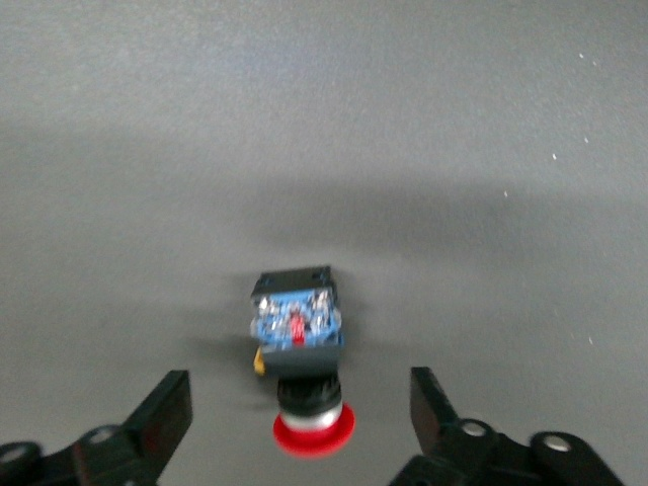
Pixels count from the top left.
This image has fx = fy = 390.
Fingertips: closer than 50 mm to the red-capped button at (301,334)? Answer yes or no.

Yes

